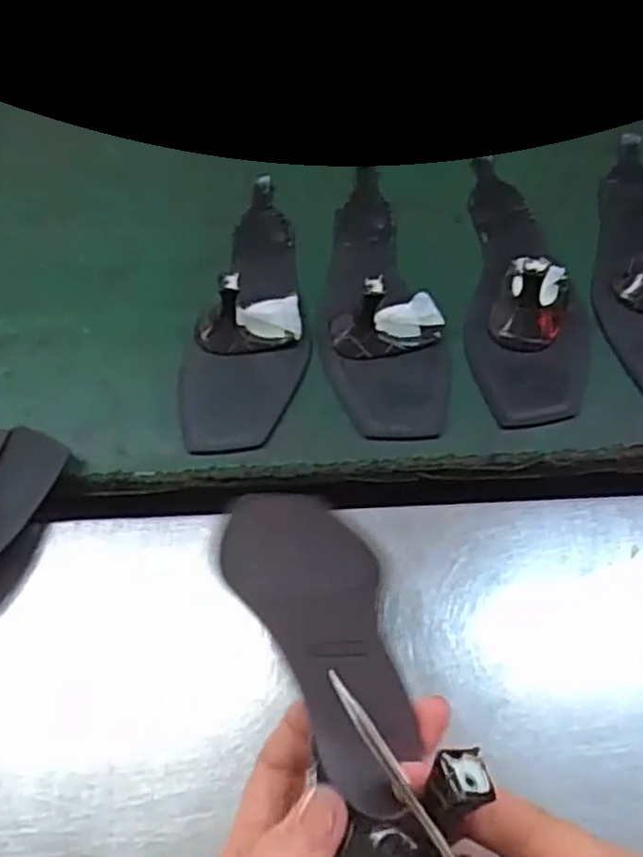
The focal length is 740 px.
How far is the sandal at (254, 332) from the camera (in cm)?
52.0
